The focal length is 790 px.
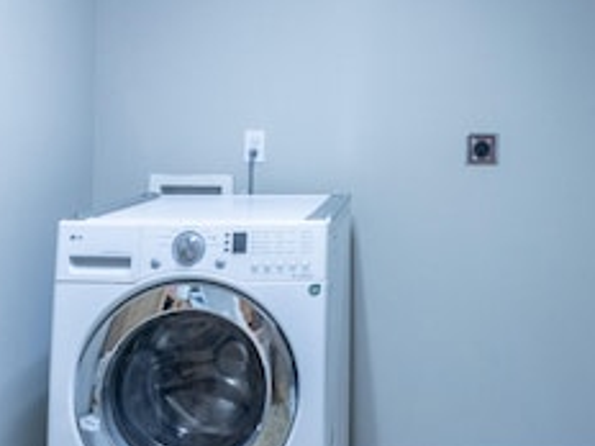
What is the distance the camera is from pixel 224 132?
2.87 m

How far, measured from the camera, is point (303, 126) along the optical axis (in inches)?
111

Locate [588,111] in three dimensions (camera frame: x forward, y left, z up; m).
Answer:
(2.64, -1.02, 0.39)

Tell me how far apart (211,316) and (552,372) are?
4.37 ft

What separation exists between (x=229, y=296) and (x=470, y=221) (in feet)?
3.63

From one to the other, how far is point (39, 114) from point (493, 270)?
5.05 ft

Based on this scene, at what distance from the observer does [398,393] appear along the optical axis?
2.77m

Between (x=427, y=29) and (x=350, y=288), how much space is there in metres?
0.94

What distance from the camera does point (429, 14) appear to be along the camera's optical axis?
2750mm

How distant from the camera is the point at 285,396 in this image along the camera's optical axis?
193 cm

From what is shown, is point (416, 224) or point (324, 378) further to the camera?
point (416, 224)

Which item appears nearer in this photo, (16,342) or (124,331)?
(124,331)

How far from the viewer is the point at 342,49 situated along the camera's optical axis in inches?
110

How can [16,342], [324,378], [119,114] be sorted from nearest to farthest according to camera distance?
[324,378] < [16,342] < [119,114]

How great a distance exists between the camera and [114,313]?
6.54 feet

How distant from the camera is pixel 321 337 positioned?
193cm

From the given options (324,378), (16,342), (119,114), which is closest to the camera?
(324,378)

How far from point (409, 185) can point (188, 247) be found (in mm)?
1042

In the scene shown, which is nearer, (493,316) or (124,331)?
(124,331)

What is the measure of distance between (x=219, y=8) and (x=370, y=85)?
0.59m

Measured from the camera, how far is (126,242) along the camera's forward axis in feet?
6.58

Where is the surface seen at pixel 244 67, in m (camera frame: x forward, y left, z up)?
(2.86, 0.16, 0.54)

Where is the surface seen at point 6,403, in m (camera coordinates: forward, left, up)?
(2.37, 0.80, -0.52)
